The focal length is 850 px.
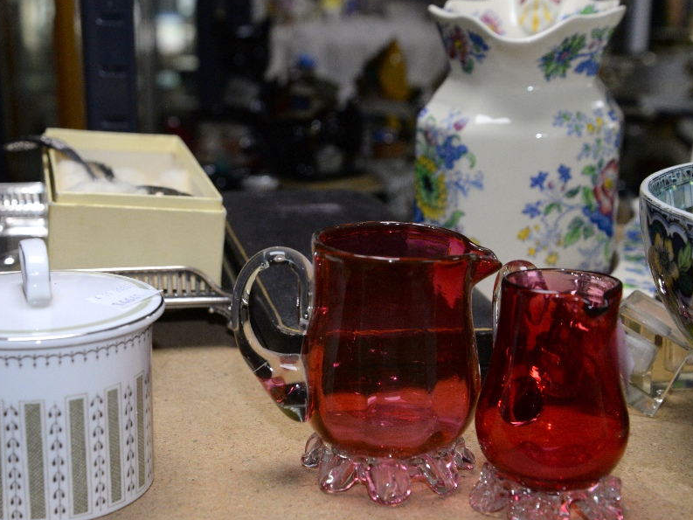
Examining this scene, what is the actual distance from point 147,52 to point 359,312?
1.26 m

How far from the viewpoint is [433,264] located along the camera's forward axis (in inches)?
15.7

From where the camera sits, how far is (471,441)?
51cm

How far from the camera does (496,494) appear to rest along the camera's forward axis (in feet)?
1.40

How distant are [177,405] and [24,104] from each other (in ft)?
5.78

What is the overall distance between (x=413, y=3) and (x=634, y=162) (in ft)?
3.96

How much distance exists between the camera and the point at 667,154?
2028mm

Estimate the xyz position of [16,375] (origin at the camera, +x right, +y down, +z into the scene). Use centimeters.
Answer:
(-15, 5, 38)

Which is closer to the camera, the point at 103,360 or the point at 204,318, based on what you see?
the point at 103,360

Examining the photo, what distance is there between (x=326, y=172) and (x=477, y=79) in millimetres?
767

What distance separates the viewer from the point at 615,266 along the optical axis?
30.3 inches

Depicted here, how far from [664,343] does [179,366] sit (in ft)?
1.08

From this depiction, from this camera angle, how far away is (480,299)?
589mm

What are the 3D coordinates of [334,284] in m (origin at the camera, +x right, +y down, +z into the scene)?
(-0.01, 0.01, 0.41)

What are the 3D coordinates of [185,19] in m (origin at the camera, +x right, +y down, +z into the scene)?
(-0.49, -0.73, 2.57)

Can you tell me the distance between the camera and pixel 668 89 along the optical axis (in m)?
2.34

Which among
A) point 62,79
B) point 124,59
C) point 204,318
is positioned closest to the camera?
point 204,318

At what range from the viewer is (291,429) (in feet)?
1.71

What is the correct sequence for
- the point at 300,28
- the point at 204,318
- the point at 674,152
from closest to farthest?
the point at 204,318 < the point at 674,152 < the point at 300,28

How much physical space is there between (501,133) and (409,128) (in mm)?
1246

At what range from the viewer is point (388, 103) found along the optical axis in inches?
79.6

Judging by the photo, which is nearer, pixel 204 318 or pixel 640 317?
pixel 640 317

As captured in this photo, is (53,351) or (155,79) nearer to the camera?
(53,351)
